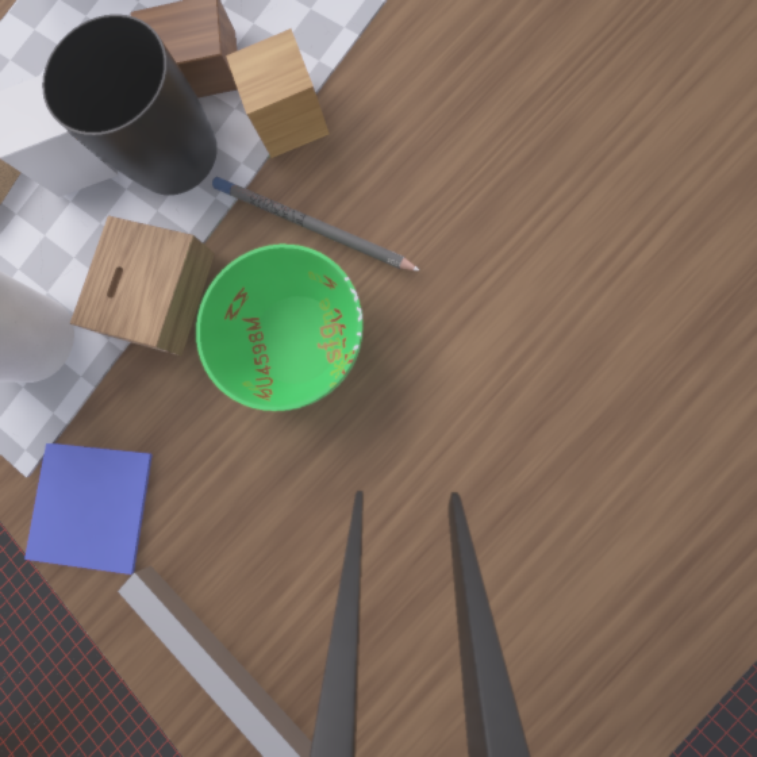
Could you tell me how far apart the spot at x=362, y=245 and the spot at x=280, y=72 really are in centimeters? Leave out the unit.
10.3
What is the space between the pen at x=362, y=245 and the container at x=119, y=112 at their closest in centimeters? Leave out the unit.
0.9
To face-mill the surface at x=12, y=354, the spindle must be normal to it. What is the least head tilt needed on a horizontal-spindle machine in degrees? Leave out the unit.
7
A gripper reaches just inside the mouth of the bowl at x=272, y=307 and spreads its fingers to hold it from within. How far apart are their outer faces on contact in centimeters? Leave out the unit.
8.5
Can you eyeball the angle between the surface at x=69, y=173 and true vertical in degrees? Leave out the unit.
0
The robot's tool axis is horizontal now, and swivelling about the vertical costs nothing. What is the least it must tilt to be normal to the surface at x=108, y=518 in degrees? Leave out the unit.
90
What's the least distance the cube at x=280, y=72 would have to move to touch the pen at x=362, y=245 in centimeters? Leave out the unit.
2.6
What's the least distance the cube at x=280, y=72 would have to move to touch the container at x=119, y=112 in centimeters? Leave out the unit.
2.5
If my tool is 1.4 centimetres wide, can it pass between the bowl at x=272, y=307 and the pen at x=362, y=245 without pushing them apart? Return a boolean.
true
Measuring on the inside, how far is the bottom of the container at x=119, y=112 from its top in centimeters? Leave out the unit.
6.3
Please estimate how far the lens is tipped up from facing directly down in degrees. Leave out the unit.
10
